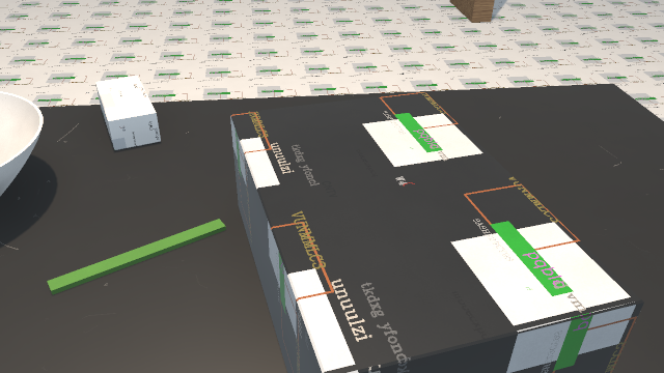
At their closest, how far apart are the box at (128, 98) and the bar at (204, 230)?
4.7 inches

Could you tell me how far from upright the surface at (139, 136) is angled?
0 degrees

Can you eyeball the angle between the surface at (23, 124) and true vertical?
37 degrees

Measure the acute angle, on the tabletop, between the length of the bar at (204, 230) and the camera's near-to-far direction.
55 degrees

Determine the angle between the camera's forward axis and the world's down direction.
56 degrees

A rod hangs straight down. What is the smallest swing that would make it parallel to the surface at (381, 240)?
90 degrees

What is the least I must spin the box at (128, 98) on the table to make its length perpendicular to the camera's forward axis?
64 degrees

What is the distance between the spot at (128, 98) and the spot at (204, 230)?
6.4 inches

